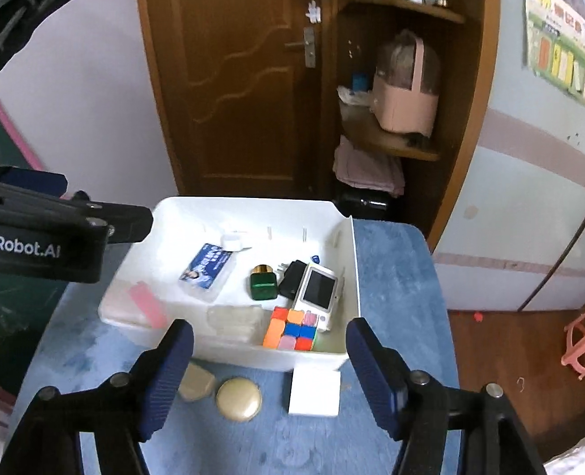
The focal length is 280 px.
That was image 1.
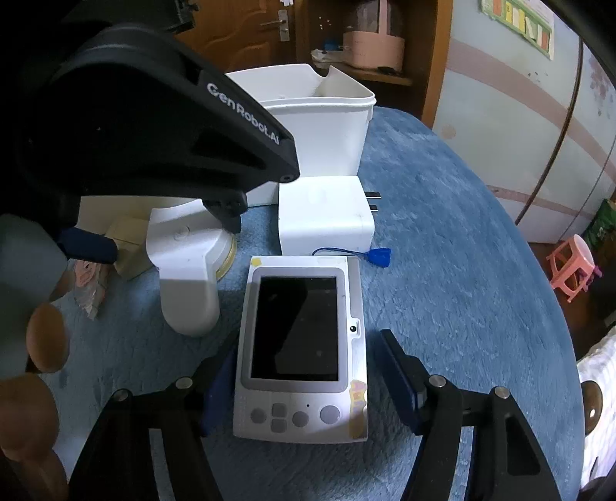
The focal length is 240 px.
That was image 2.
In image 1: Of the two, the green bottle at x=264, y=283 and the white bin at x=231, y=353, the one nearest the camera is the white bin.
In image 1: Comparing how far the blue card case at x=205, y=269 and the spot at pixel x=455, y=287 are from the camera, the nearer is the blue card case at x=205, y=269.
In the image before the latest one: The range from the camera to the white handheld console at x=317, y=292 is 0.36 m.
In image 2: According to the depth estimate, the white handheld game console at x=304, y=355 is 0.09 m from the camera.
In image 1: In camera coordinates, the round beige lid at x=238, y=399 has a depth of 0.27 m.
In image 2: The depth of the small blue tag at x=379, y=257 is 0.14 m.
